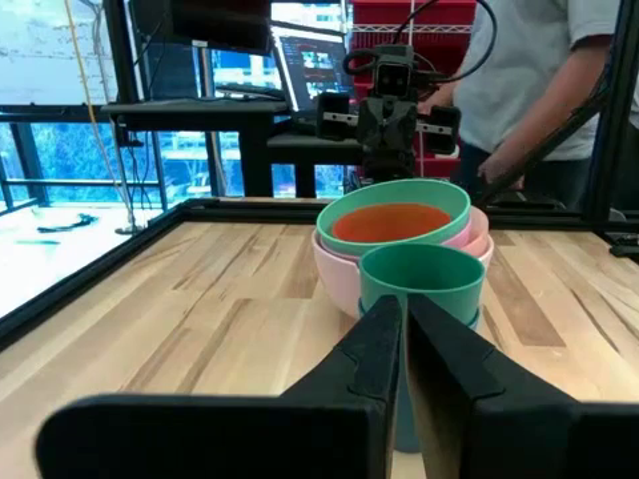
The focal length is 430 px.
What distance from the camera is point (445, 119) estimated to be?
55.3 centimetres

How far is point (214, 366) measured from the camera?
1.289 ft

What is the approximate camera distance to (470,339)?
7.5cm

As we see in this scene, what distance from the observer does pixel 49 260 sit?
2889mm

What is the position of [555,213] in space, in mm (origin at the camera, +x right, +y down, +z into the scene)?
(430, -47, 748)

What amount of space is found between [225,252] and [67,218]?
11.079 feet

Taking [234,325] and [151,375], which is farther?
[234,325]

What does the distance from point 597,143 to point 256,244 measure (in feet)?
1.914

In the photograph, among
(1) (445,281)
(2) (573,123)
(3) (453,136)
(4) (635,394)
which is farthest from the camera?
(2) (573,123)

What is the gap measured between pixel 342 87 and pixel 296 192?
0.397m

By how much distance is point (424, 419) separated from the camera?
0.082m

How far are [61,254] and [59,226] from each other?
50.0 centimetres

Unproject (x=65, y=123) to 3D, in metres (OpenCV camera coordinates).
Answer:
(-1.822, -0.840, 3.271)

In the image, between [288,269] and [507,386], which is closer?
[507,386]

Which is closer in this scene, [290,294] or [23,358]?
[23,358]

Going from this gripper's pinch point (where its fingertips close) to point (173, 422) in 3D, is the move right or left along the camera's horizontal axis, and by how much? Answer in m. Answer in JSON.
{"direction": "left", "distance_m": 0.032}

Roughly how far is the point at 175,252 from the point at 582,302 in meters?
0.558

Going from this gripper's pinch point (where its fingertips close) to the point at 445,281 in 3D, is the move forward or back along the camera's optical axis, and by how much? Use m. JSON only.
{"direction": "forward", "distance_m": 0.181}

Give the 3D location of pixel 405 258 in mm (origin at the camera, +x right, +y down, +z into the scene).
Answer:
(61, 14, 301)

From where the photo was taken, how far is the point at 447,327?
0.265 feet

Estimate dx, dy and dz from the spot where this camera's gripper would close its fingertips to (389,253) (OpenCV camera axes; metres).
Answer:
(0.029, -0.011, 0.191)

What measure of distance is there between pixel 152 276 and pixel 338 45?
1056 mm

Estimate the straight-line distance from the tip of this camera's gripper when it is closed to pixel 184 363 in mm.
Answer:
337

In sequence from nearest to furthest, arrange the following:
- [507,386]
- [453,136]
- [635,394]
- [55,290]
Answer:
[507,386]
[635,394]
[55,290]
[453,136]

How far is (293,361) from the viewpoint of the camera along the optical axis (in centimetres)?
39.6

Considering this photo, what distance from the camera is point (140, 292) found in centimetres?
54.1

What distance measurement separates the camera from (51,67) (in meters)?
3.063
